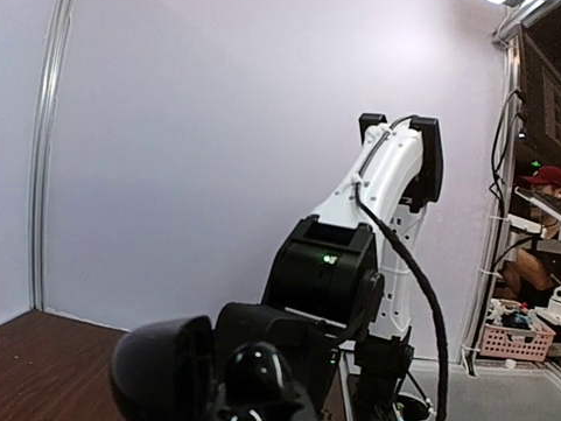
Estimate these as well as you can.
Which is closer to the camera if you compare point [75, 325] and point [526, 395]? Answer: point [526, 395]
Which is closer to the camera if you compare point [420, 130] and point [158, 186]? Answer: point [420, 130]
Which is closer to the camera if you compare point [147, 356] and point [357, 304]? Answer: point [147, 356]
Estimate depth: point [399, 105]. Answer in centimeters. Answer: 75.9
